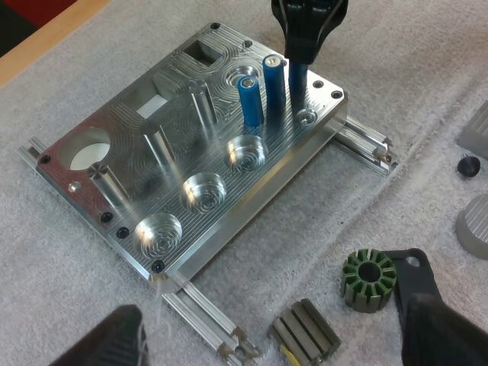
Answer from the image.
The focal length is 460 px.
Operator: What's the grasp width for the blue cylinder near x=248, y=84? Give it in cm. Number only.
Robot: 1.6
